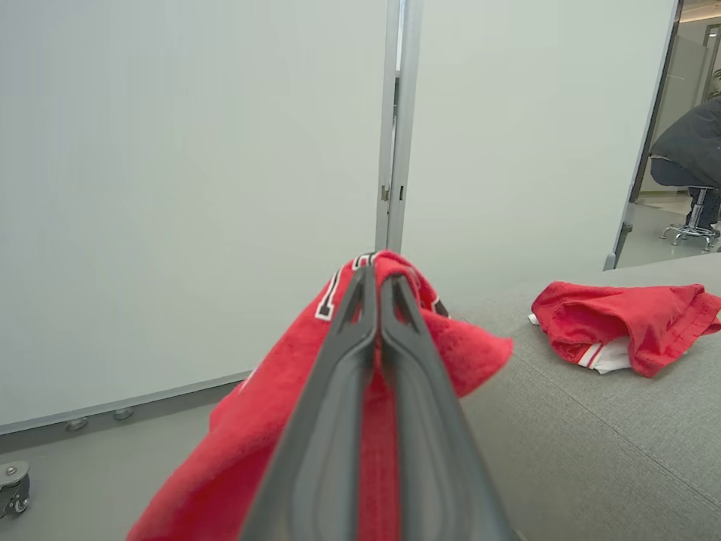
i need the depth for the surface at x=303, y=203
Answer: 31.4 inches
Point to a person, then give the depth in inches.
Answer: x=719, y=158, 79.9 inches
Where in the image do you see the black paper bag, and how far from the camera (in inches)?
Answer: I can't tell, because I don't see any black paper bag.
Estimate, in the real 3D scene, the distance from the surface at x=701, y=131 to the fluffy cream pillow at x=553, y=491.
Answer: I don't see a fluffy cream pillow.
